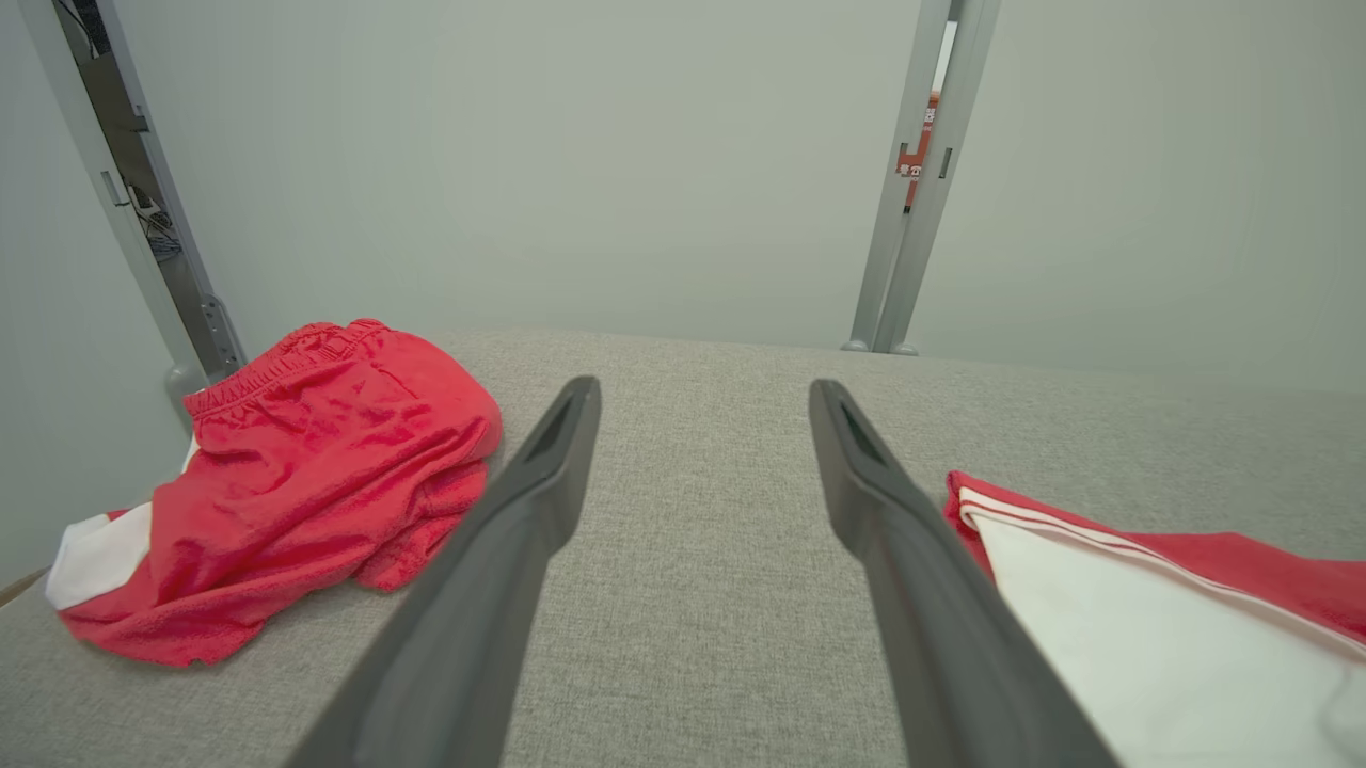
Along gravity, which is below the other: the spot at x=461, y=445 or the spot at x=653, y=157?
The spot at x=461, y=445.
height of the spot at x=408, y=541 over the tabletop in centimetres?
1.6 centimeters.
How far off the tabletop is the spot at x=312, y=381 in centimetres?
3.1 centimeters.
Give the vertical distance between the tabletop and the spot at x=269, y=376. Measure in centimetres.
3.3 centimeters.
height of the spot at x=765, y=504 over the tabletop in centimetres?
0.0 centimeters.
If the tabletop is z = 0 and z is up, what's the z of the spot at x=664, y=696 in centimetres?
0.0 centimeters.
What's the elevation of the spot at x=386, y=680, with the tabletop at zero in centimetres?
13.8 centimeters.
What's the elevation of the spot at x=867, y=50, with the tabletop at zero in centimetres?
20.8 centimeters.
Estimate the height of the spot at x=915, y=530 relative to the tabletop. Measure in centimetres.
14.0 centimeters.
